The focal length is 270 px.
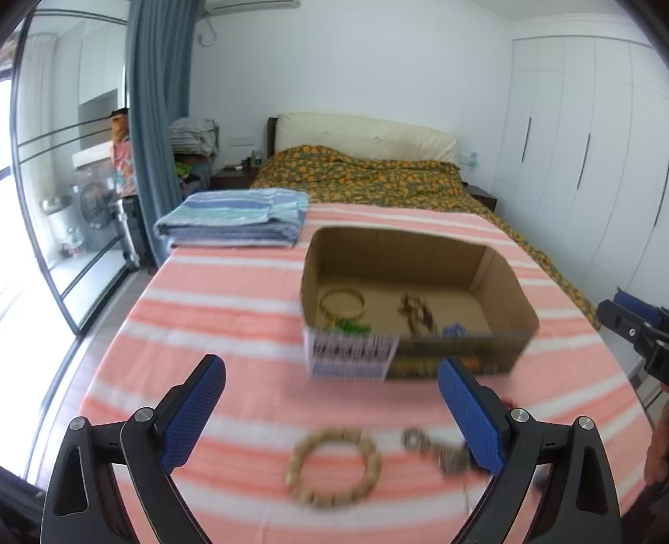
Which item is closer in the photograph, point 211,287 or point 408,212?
point 211,287

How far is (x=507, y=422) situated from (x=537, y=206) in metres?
2.67

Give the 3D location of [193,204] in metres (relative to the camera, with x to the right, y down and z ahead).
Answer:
(-0.337, -0.165, 0.573)

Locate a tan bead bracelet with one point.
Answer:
(333, 467)

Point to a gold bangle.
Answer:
[341, 301]

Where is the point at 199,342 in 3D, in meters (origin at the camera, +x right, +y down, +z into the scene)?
(-0.174, 0.090, 0.311)

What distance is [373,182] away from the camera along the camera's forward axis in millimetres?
2002

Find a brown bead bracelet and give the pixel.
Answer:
[415,315]

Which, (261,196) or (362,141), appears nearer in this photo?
(261,196)

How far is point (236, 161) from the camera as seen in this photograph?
2311 millimetres

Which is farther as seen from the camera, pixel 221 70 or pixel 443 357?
pixel 221 70

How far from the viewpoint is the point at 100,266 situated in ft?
4.72

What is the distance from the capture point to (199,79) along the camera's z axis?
180.4cm

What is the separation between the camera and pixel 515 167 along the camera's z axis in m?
2.17

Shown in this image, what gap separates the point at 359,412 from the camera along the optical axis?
256mm

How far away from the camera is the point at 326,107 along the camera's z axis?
82.44 inches

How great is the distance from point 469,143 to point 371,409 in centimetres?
287.7

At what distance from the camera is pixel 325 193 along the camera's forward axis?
174.8 cm

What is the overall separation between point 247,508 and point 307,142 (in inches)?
92.24

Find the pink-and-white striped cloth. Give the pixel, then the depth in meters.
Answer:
(228, 298), 0.385 meters

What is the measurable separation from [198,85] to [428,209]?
7.562 ft
